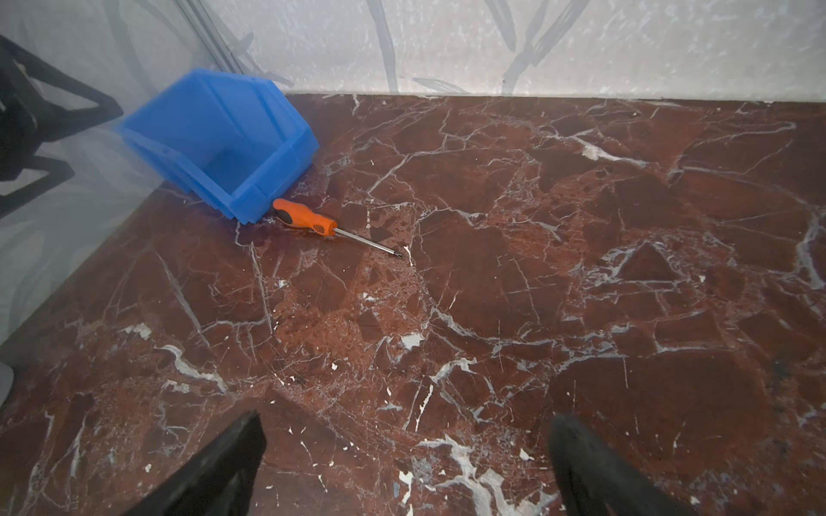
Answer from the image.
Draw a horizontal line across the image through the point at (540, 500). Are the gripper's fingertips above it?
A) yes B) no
A

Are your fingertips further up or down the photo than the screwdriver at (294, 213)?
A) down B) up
A

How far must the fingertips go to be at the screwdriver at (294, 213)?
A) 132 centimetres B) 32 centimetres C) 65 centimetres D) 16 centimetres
B

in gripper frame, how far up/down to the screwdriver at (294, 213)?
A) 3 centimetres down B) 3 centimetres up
A

